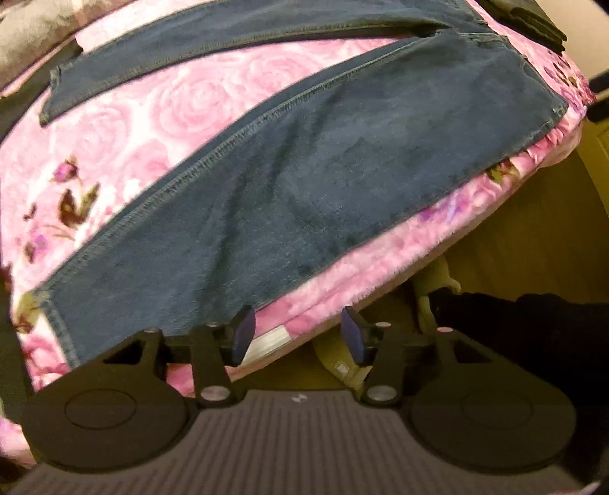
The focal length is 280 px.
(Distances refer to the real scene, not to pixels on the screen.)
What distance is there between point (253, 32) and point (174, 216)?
0.964ft

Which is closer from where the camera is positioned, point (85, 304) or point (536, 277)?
point (85, 304)

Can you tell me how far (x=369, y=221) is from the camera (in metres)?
0.248

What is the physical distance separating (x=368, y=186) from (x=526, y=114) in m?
0.329

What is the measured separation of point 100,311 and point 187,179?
14.9cm

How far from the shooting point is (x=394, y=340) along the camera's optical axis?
88 millimetres

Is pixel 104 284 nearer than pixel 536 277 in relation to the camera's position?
Yes

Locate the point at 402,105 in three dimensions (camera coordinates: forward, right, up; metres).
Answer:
(0.291, 0.123, 0.162)

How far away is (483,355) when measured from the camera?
0.068 m

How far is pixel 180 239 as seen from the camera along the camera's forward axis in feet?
0.764

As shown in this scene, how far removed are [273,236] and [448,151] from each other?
0.216 m

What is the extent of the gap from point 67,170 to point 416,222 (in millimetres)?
404

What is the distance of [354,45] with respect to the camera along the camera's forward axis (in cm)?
33.0

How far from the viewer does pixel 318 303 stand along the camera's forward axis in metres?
0.238

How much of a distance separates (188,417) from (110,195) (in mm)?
277

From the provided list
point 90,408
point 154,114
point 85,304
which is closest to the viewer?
point 90,408

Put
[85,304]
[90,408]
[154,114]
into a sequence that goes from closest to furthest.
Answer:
[90,408]
[85,304]
[154,114]

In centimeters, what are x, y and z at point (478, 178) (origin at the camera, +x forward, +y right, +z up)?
(27.7, 21.0, 7.6)

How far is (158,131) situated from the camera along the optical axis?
0.894 feet

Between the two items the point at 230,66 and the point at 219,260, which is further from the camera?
the point at 230,66

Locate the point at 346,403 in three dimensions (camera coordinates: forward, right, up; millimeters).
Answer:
(57, 11, -37)

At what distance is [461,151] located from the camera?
278mm

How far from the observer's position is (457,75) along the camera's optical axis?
31.6cm
